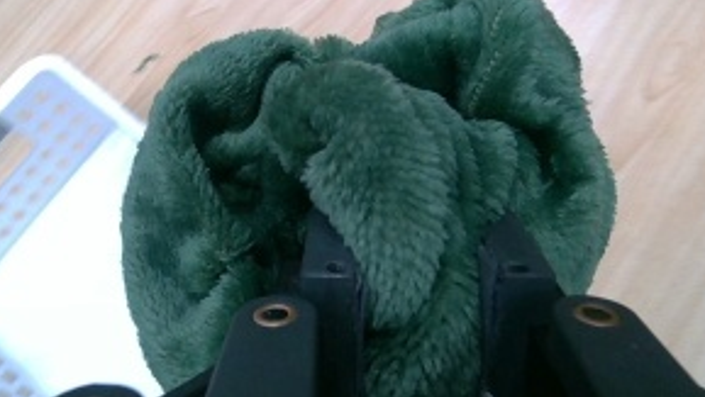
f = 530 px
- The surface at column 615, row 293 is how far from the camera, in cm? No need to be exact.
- approx. 29 cm
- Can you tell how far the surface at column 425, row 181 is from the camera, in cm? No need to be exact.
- approx. 8 cm
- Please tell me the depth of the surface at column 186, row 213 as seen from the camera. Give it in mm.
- approx. 92 mm
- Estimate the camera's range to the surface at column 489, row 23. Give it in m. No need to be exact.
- approx. 0.09 m
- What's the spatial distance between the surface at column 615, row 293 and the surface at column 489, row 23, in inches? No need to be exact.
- approx. 10 in
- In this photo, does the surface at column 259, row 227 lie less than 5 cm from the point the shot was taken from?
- no
